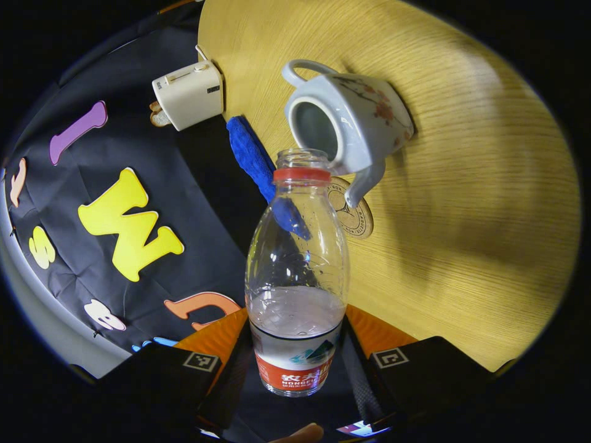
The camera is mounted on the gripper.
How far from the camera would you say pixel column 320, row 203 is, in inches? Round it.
around 4 inches

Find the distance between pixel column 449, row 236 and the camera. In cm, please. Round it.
around 15 centimetres

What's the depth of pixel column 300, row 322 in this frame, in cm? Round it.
around 8 centimetres

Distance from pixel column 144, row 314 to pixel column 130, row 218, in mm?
around 446 millimetres

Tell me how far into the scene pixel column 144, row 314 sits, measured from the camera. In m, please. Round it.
around 0.53 metres

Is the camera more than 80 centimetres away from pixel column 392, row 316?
no

